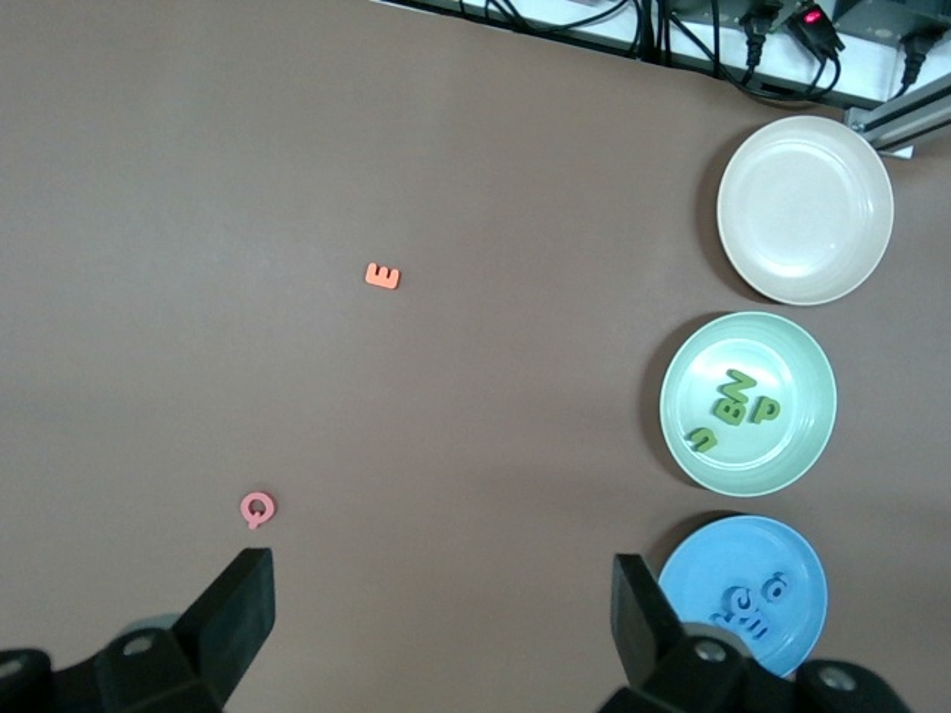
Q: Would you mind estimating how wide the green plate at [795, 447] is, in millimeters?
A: 196
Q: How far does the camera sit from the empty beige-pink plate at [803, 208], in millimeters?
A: 623
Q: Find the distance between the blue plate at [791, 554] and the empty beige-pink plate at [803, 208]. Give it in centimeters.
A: 38
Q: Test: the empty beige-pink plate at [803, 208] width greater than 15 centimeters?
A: Yes.
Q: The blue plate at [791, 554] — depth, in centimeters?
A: 64
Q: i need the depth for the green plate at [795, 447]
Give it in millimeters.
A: 628
